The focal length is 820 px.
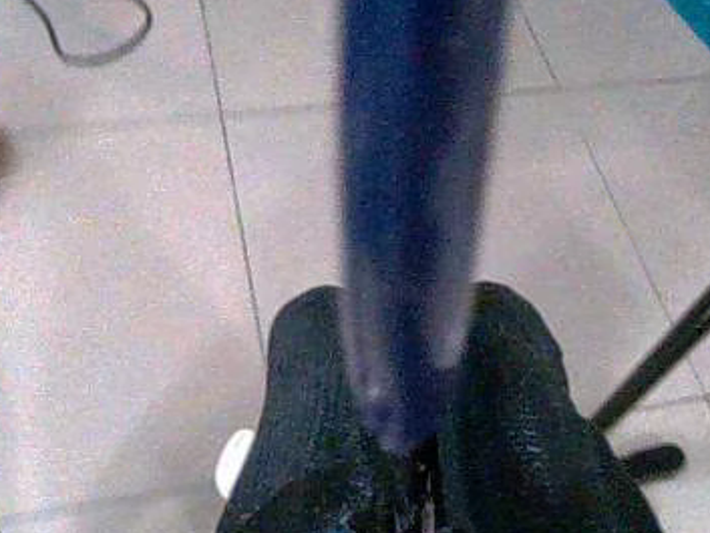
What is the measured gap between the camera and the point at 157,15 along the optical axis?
122.8 cm

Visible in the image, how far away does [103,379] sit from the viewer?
0.900 metres

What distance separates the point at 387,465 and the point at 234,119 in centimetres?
109.2

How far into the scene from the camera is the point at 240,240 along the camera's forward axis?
101.6 centimetres

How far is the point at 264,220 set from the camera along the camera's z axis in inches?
40.76

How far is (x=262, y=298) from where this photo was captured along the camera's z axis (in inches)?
38.35

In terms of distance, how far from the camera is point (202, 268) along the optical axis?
98.9 centimetres

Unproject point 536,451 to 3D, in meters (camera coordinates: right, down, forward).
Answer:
(0.015, 0.015, 0.066)

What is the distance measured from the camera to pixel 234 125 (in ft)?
3.671

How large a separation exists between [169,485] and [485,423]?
2.732 ft

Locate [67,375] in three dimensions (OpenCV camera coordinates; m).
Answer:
(-0.322, 0.121, 0.899)

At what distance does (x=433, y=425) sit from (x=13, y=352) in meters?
0.925

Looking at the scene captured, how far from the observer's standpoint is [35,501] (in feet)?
2.709

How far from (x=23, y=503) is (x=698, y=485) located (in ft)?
2.447

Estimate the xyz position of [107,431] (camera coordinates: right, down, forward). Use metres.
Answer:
(-0.267, 0.178, 0.869)

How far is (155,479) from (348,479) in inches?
32.83

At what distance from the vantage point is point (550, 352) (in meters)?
0.108
